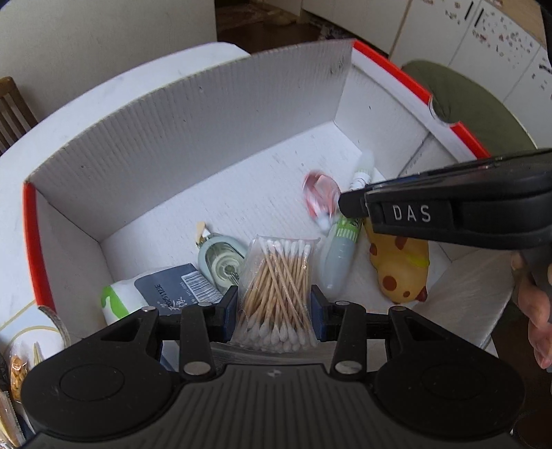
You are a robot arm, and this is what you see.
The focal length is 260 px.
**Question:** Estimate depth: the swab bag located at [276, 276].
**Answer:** 145mm

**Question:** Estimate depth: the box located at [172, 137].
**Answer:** 161mm

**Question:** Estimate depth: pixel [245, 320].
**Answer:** 132mm

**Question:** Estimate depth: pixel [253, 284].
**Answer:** 143mm

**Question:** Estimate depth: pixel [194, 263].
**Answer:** 193mm

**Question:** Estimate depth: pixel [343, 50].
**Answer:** 172mm

